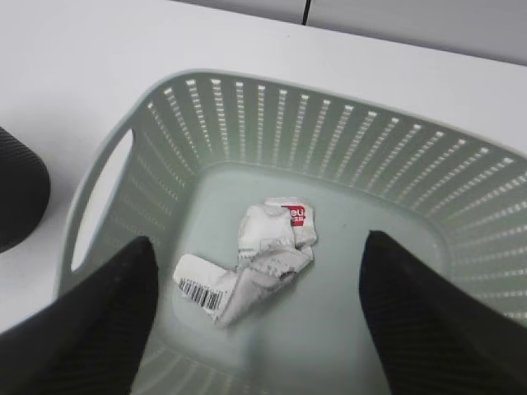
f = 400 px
Q: Move the end effector until it points at the basket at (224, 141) — how far in each direction, sideways and vertical?
A: left 1.8 cm / up 0.1 cm
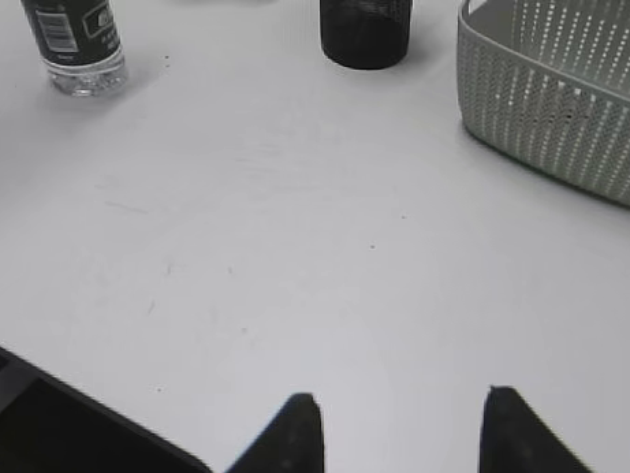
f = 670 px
Q: Move the end effector until it points at the basket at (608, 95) — how far in each direction, sideways and vertical?
A: right 13.4 cm / up 1.7 cm
